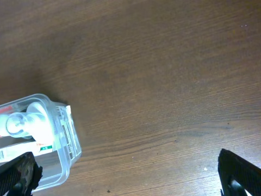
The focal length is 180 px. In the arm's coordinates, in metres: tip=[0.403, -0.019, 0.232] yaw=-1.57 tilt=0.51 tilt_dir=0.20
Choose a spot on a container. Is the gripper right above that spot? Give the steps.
Container: pixel (65, 158)
Spot straight below the gripper: (134, 124)
Offset right in the picture ~ -0.098 m
Offset up in the picture ~ -0.042 m
Picture right, in the arm's axes = (cos(yaw), sin(yaw)) = (cos(-1.57), sin(-1.57)) = (0.001, -1.000)
Picture up, in the arm's axes = (-sin(yaw), cos(yaw)) = (1.000, 0.001)
Move = offset right * picture right + offset up * picture up = -0.098 * (0.001, -1.000) + (-0.042) * (1.000, 0.001) = (-0.042, 0.098) m
Target = tip + move = (0.403, -0.019) + (-0.042, 0.098) = (0.361, 0.079) m
Length of the move = sqrt((-0.042)**2 + 0.098**2) = 0.107 m
Lined up (within 0.02 m)? 0.107 >= 0.02, so no
